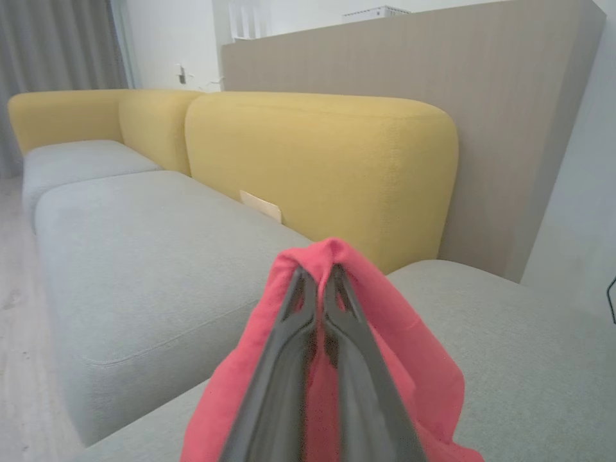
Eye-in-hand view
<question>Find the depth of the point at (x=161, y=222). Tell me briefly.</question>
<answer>Looks like 85.0 centimetres.</answer>
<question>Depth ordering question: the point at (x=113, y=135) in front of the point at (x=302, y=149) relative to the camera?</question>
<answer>Nope.</answer>
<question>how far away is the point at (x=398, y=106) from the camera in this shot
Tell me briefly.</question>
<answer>Estimated at 69.1 centimetres.</answer>
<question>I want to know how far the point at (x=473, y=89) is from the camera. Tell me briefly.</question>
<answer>About 76.5 centimetres.</answer>
